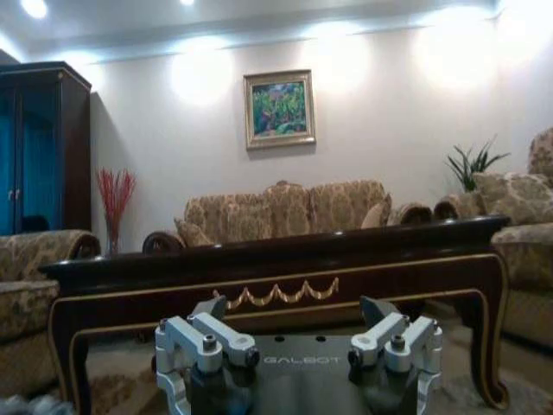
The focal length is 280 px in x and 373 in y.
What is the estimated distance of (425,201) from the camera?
10.012 feet

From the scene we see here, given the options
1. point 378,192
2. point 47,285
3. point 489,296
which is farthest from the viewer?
point 378,192

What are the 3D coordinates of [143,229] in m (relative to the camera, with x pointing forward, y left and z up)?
(3.094, 1.511, -0.149)

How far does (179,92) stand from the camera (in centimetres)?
323.9

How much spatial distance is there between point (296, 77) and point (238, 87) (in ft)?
2.204

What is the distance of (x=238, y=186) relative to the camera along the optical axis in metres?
3.134

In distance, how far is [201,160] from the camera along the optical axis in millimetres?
3165

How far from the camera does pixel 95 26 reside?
123.62 inches

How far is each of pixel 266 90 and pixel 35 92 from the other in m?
2.361

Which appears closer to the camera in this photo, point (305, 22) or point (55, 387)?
point (55, 387)

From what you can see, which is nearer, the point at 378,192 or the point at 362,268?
the point at 362,268

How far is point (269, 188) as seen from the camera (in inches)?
115.84

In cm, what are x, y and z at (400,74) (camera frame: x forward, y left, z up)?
(320.8, -139.3, 117.9)

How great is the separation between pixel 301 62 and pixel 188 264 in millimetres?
2727

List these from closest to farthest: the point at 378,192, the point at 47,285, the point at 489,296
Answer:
the point at 489,296 < the point at 47,285 < the point at 378,192

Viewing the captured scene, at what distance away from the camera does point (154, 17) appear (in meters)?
3.119

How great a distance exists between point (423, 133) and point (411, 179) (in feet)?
1.382

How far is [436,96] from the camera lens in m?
3.174

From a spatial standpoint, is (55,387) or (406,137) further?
(406,137)

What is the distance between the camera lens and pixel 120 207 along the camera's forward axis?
299.5 centimetres

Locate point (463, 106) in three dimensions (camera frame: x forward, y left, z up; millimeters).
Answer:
(3151, -2087, 889)

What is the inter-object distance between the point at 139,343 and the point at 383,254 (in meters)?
1.939

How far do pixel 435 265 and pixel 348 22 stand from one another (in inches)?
114.85
